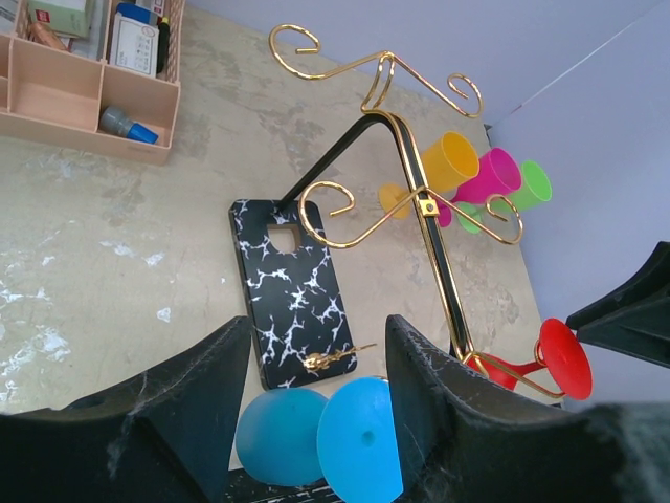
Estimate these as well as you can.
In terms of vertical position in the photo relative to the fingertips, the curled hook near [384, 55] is further up.
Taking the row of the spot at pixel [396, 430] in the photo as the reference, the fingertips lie above it.
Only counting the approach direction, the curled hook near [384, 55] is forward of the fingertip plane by 32.6 cm.
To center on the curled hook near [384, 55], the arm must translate right.
